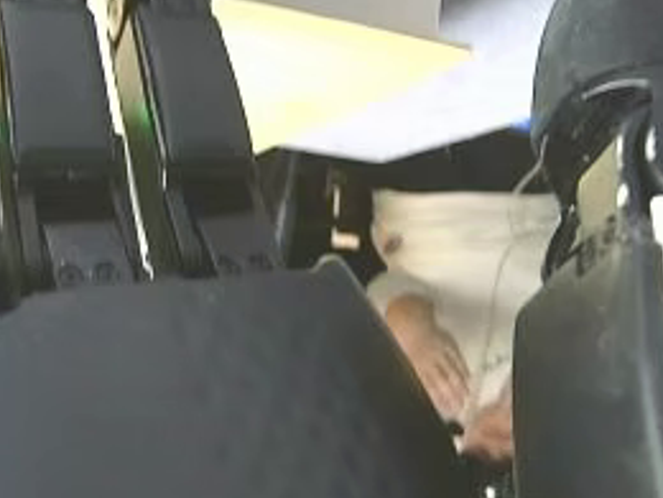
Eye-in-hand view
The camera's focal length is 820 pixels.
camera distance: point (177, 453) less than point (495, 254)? yes
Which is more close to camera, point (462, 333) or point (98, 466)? point (98, 466)
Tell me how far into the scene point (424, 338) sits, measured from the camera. 1.51 m
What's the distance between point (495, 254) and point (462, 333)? 0.16 m
